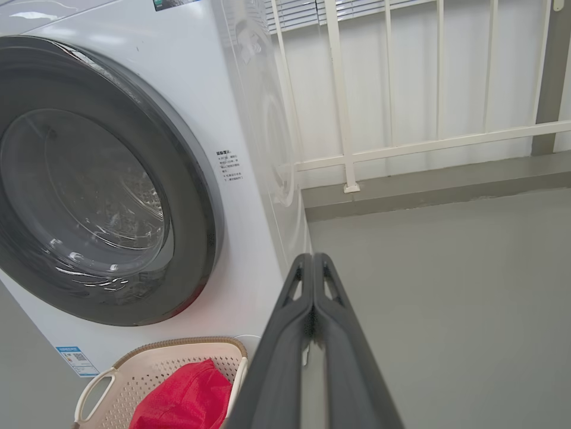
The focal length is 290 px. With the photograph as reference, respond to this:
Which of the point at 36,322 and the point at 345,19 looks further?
the point at 345,19

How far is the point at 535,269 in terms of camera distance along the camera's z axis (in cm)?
71.9

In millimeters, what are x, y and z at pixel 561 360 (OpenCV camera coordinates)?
(515, 274, 498)

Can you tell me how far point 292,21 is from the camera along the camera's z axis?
104.5 cm

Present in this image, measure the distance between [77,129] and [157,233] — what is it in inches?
8.23

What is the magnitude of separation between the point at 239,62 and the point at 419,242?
815 millimetres

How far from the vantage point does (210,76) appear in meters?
0.38

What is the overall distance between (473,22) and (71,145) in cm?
132.6

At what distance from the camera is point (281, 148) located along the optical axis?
636 millimetres

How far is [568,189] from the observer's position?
1032 mm

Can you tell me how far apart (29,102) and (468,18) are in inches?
52.31

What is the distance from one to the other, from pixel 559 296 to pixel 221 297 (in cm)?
76.1

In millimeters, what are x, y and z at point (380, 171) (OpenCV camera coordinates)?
(439, -202, 1331)

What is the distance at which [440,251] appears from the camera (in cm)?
88.8

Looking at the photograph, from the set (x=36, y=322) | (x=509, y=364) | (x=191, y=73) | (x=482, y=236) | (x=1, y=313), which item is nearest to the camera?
(x=191, y=73)

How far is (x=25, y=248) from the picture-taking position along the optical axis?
1.740 ft

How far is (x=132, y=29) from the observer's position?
14.55 inches

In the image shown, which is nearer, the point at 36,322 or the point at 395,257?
the point at 36,322

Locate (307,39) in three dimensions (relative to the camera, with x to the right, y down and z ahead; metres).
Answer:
(0.081, -0.662, 1.085)

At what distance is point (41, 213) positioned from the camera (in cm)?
54.7

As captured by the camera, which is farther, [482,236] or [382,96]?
[382,96]

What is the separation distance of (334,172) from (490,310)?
31.77 inches

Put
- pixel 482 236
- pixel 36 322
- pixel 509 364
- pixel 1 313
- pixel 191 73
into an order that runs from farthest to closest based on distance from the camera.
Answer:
pixel 1 313, pixel 482 236, pixel 36 322, pixel 509 364, pixel 191 73
